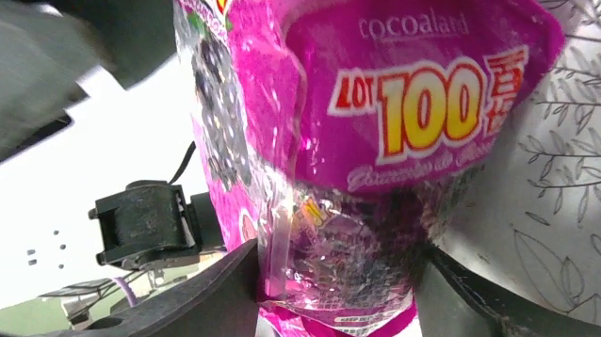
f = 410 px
Does the bag at [406, 90] appear on the left or right relative to the tool tip?
Right

